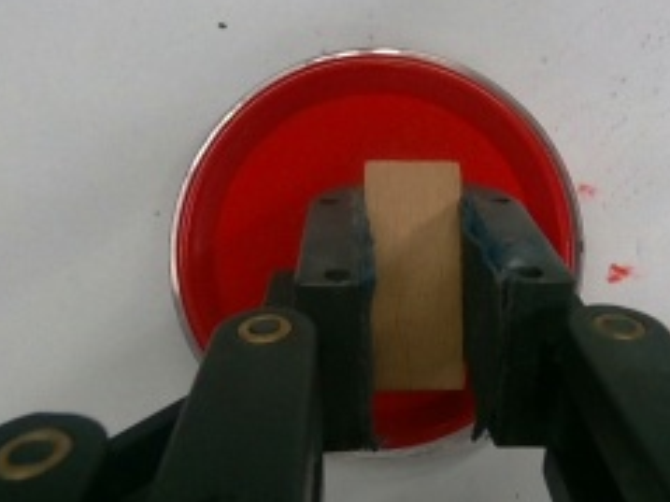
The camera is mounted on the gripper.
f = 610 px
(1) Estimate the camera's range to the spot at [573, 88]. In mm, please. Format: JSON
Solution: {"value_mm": 128}
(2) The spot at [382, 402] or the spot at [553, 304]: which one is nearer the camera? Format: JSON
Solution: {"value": "spot at [553, 304]"}
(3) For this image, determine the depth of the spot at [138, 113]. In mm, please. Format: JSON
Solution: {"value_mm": 141}
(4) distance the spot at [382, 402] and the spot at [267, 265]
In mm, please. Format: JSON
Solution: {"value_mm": 36}
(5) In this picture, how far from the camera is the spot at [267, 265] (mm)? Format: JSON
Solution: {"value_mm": 123}
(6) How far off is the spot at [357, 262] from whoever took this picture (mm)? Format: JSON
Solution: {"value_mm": 84}
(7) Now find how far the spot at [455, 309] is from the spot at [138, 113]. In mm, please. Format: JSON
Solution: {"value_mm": 86}
